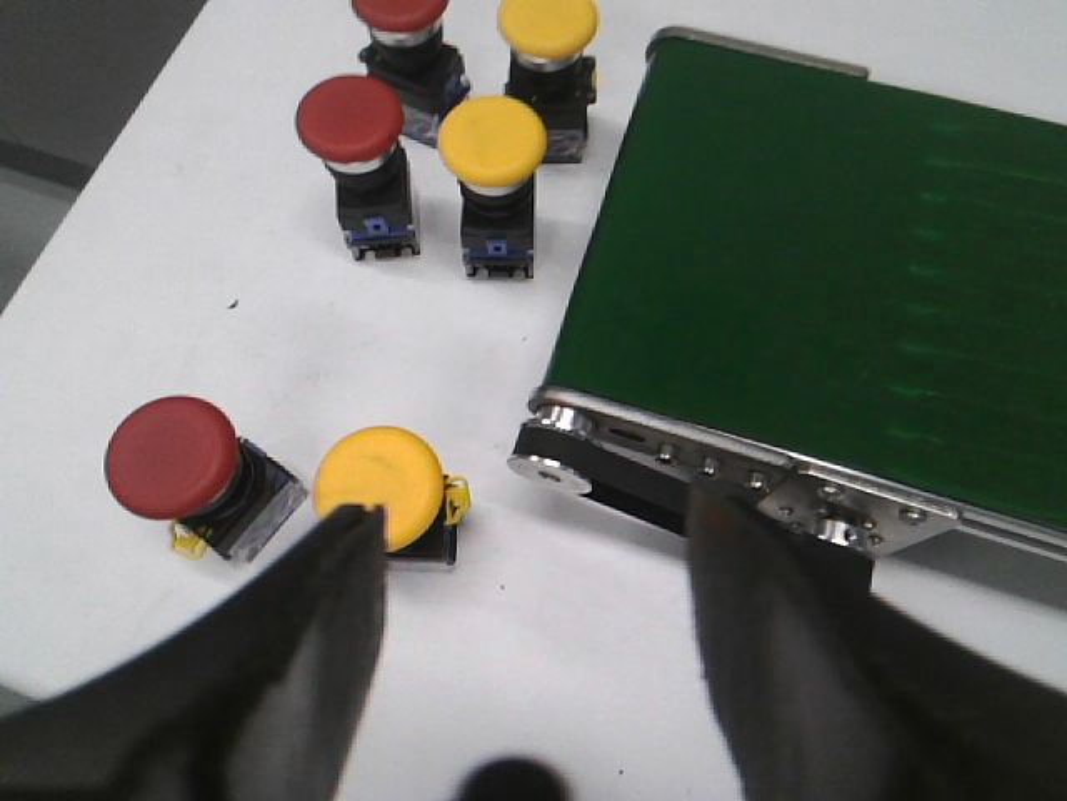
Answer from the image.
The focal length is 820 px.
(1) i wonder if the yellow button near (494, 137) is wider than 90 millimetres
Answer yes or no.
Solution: no
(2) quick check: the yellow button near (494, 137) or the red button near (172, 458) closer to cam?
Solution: the red button
